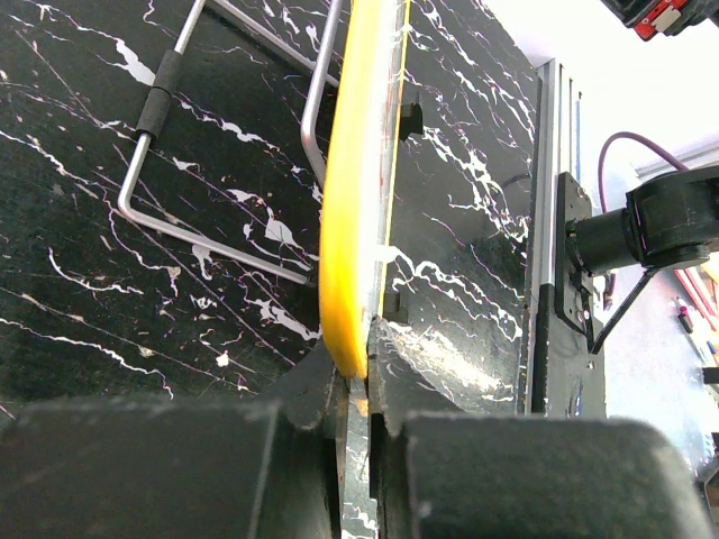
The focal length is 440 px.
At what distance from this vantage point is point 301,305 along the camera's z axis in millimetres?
254

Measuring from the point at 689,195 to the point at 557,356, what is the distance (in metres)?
0.190

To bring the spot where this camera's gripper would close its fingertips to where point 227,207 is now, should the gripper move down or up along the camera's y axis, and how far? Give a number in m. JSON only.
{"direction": "up", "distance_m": 0.055}

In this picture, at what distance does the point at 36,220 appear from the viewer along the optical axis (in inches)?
7.05

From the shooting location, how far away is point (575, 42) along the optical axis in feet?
2.005

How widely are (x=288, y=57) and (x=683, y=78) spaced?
662mm

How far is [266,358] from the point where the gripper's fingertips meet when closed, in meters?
0.099

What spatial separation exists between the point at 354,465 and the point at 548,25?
62.1cm

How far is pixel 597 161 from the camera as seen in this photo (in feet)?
2.130

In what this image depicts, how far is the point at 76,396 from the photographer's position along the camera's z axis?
0.174m

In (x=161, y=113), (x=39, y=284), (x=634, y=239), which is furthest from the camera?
(x=634, y=239)

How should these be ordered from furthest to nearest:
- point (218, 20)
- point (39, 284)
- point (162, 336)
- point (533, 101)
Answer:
point (533, 101) > point (218, 20) > point (162, 336) > point (39, 284)

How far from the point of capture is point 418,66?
1.288ft

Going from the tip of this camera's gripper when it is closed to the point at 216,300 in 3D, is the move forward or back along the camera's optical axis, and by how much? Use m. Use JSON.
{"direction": "forward", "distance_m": 0.072}

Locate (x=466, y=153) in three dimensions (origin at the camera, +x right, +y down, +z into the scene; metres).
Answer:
(0.100, -0.114, 0.412)

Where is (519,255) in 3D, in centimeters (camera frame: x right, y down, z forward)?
(15.7, -1.8, 43.3)

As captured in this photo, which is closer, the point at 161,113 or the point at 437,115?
the point at 161,113

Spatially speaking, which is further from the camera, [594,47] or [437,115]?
[594,47]

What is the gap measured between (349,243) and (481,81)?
45.3 cm

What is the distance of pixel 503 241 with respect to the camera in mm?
419

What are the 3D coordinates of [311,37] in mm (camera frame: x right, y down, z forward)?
(-35, -168, 310)

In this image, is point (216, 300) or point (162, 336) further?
point (216, 300)

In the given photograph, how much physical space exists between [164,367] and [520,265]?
13.48 inches

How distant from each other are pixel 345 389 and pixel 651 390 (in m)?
0.622

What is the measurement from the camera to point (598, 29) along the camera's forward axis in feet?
1.947

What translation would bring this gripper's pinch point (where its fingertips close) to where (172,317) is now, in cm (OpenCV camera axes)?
(-8.7, 0.1, 5.6)

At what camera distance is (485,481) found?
0.032 meters
